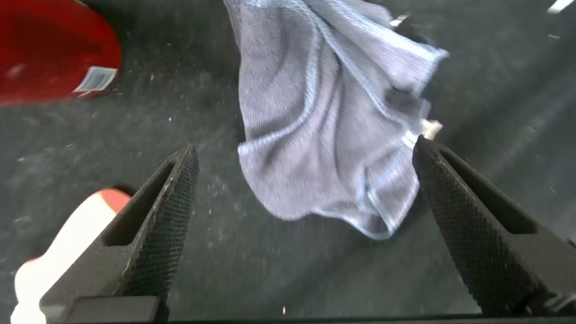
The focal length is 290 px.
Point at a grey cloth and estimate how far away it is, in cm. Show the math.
Location: (333, 117)
Edges: (239, 92), (423, 131)
Span in pixels = √((423 - 239)² + (131 - 92)²) = 188 px
True span ≈ 11.6 cm
Depth = focal length · true span / span in pixels = 290 · 11.6 / 188 = 17.9 cm
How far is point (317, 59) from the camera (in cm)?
17.1
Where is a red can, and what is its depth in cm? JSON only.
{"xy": [49, 49], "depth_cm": 11.3}
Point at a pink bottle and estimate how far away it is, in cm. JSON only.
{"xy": [62, 252], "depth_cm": 18.0}
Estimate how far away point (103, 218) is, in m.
0.179
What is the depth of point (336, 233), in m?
0.241
